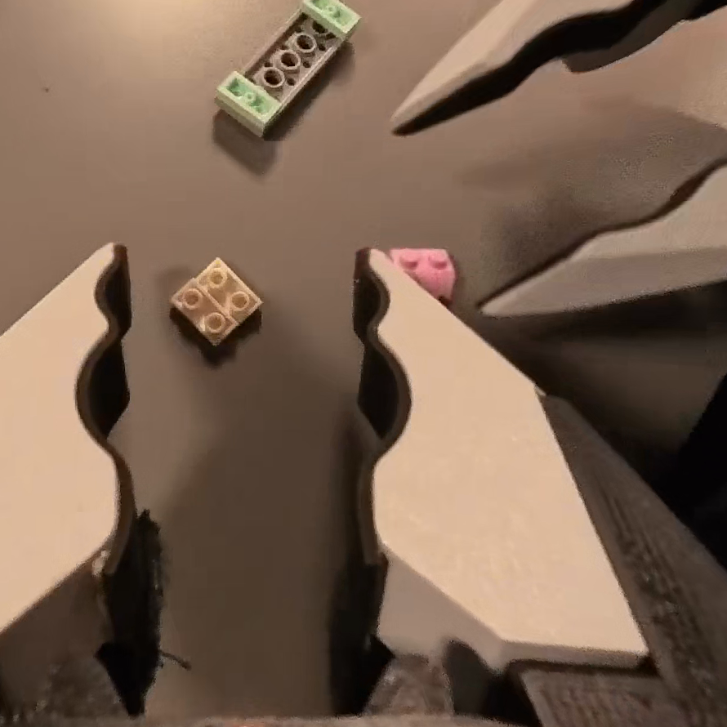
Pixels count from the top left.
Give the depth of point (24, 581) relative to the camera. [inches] about 2.5in
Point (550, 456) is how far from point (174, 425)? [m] about 0.091m
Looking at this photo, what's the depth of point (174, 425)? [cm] about 15.0cm
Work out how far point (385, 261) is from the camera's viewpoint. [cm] about 12.9cm
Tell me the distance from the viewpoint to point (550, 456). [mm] about 90mm
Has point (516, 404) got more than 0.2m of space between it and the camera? no
